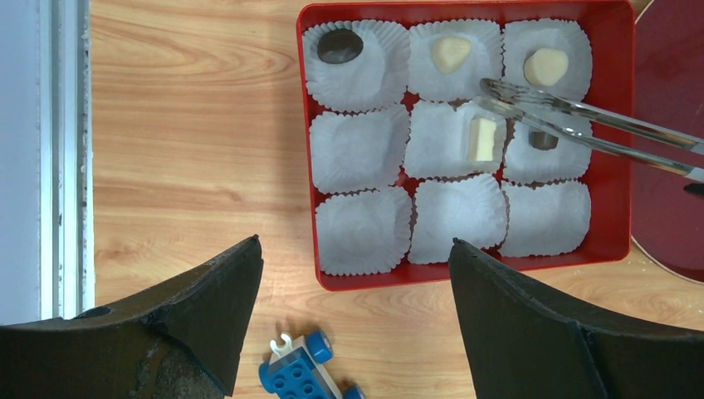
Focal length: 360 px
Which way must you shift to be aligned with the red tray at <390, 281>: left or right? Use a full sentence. Aligning the TCP with the red tray at <390, 281> requires a shift to the right.
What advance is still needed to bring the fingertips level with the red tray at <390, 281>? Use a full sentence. The forward distance from the fingertips along the tool axis to the red tray at <390, 281> is 1.9 inches.
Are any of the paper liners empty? Yes, several are empty.
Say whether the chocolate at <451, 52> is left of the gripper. No.
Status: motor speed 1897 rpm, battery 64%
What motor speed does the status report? The reported motor speed is 1897 rpm.
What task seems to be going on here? Chocolates seem to be getting placed into or taken out of a lined box with tongs.
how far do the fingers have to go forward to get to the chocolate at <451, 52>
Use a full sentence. The approach-axis offset between the TCP and the chocolate at <451, 52> is 7.8 inches.
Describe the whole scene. A red box with nine white paper liners sits on a light wooden surface, and some of the liners hold small dark or cream-coloured pieces that look like chocolates. Metal tongs reach into the box from the right. A blue toy sits near the bottom, and dark gripper fingers show at the lower edge.
